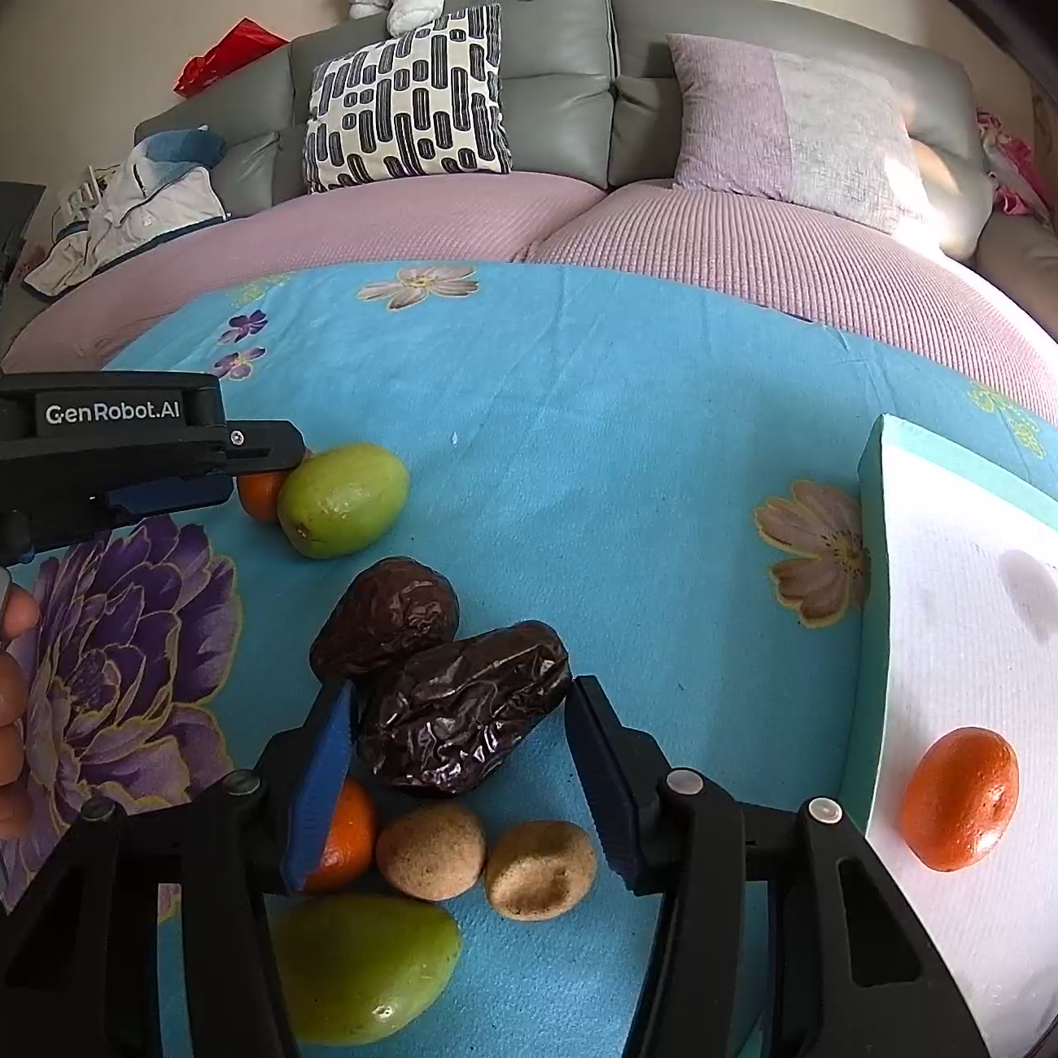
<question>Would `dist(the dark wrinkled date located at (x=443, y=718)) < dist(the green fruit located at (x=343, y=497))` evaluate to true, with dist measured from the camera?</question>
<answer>yes</answer>
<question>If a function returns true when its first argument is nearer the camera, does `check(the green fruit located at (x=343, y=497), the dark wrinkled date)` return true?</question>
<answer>no</answer>
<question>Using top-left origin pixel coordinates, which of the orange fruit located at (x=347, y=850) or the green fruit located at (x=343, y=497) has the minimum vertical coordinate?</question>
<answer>the green fruit</answer>
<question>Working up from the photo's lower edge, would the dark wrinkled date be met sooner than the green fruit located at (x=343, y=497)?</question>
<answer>yes</answer>
